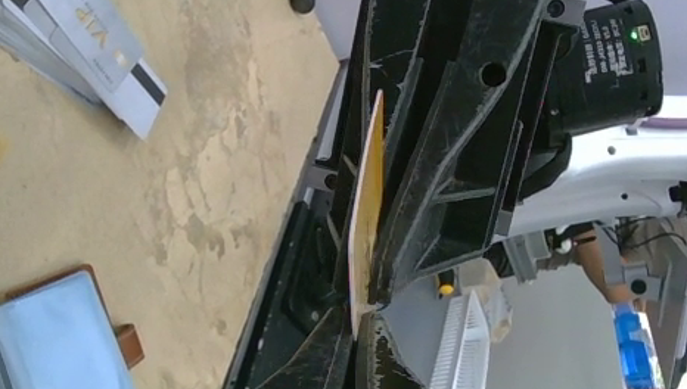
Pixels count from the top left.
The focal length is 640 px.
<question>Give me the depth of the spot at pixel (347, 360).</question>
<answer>0.108 m</answer>
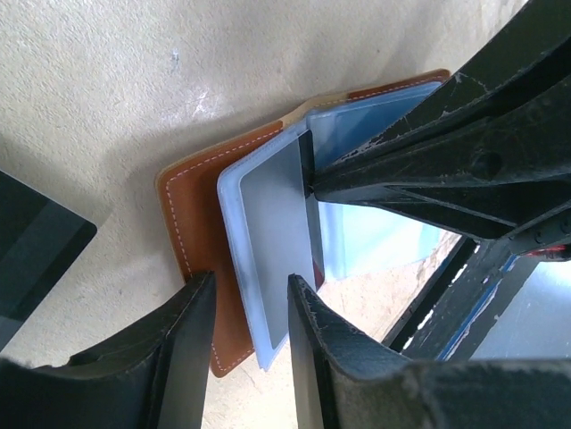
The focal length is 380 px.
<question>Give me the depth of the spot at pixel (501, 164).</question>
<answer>0.109 m</answer>
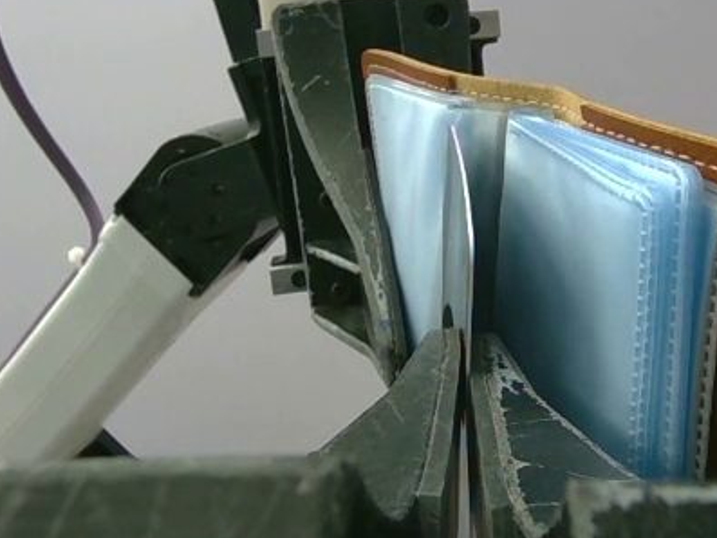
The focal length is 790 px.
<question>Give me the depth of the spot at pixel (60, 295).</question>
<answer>0.409 m</answer>
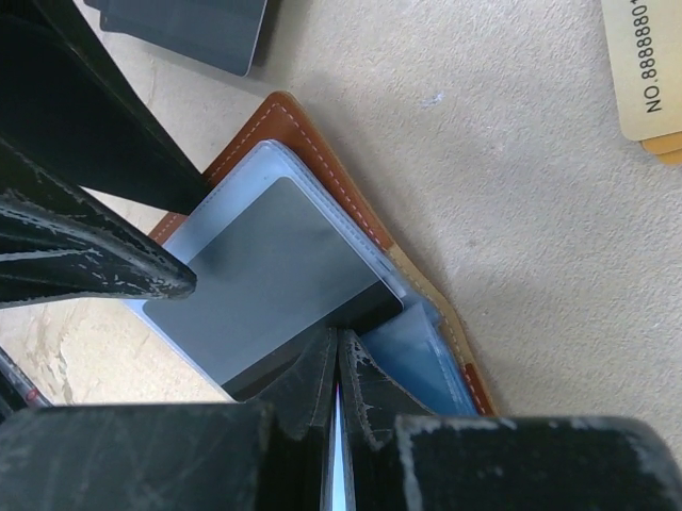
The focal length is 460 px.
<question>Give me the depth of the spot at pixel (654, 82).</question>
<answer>0.097 m</answer>
